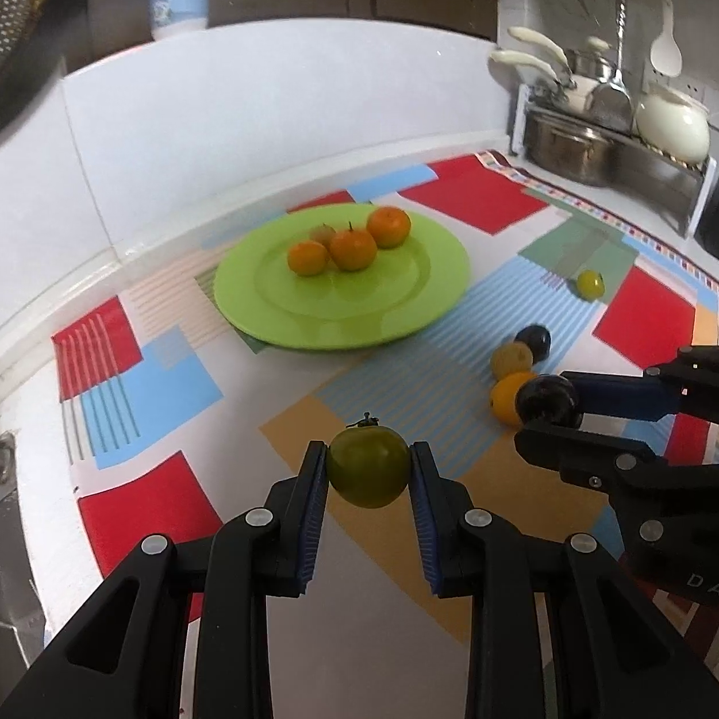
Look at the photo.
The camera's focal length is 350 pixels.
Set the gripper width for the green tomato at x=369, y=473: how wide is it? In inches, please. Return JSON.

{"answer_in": 1.2}

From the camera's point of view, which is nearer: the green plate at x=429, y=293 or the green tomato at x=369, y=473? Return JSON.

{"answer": "green tomato"}

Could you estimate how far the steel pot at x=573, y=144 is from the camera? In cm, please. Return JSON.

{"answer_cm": 47.1}

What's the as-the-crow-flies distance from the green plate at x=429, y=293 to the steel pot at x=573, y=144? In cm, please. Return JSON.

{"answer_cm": 51.4}

